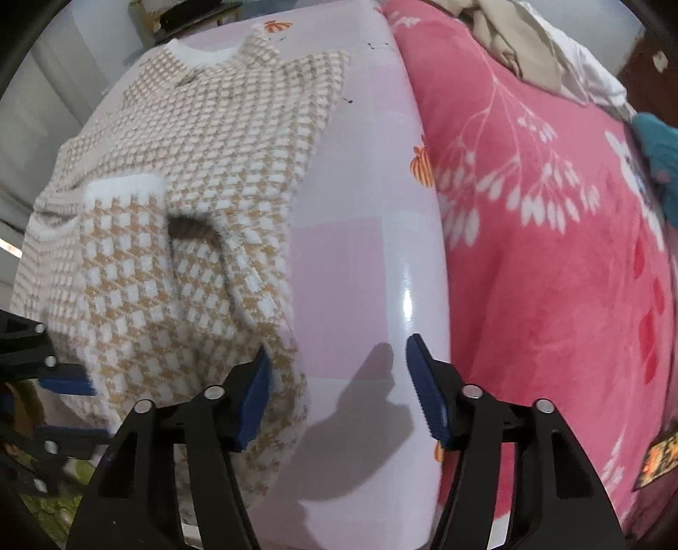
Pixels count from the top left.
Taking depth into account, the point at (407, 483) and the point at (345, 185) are 206 mm apart.
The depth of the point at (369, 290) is 150 mm.
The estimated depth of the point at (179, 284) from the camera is 132 mm.
